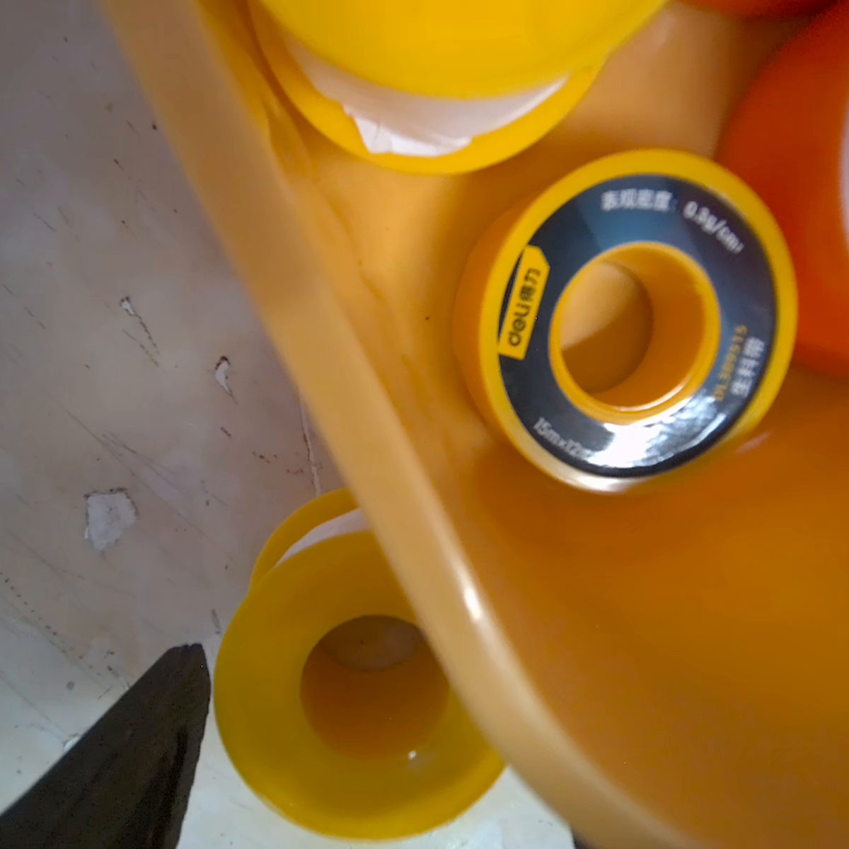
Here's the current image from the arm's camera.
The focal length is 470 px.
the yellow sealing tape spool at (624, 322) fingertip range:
85 millimetres
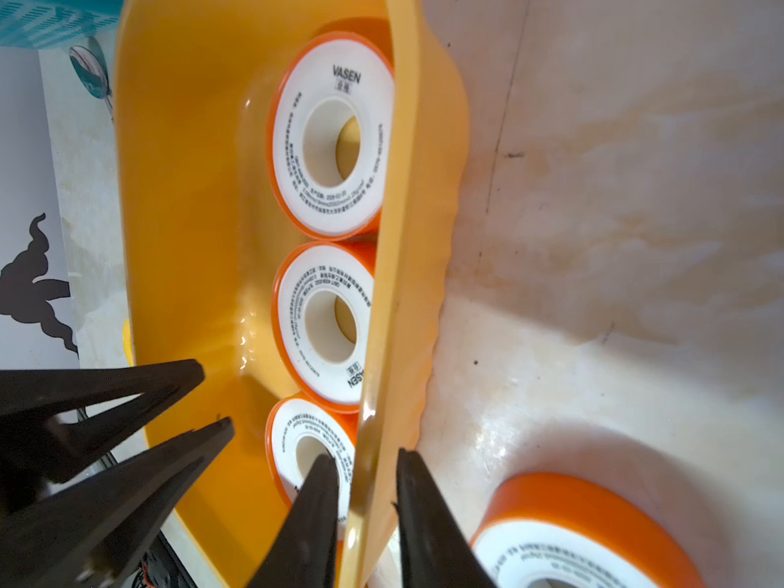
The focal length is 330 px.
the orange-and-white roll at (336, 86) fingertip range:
128 millimetres
